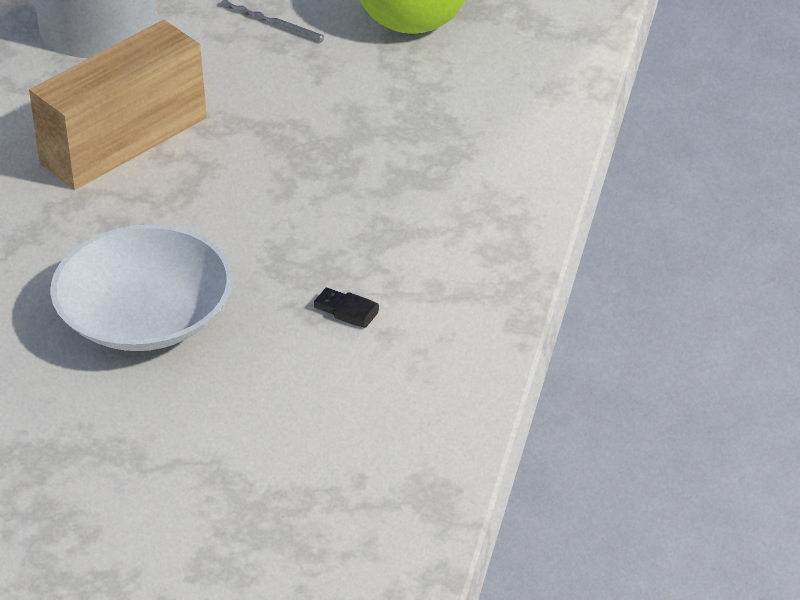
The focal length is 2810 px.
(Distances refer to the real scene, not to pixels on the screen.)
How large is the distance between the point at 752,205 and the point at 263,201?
108.3 cm

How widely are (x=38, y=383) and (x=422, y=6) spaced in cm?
31.8

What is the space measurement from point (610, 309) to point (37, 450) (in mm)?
1107

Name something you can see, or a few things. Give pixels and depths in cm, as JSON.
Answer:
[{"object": "bowl", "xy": [141, 286], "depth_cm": 138.2}, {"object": "block", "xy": [118, 104], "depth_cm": 143.7}]

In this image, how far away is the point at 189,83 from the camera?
1466 millimetres

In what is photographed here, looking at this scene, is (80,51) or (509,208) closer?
(509,208)

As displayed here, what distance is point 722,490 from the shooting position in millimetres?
2191

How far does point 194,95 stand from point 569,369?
34.54 inches

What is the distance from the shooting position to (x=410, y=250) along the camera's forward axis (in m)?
1.403

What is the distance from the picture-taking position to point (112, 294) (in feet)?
4.521

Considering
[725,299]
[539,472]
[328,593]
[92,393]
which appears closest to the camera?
[328,593]

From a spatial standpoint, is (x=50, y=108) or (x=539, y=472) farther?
(x=539, y=472)

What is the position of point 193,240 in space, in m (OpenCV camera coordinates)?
(-0.102, -0.029, 1.382)

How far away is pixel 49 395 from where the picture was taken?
1331mm

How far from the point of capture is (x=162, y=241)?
1.388m

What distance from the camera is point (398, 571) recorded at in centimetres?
123.9

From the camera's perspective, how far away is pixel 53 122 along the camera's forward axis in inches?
56.21

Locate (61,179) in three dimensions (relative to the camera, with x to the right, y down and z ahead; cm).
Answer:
(-17.5, -6.2, 145.2)
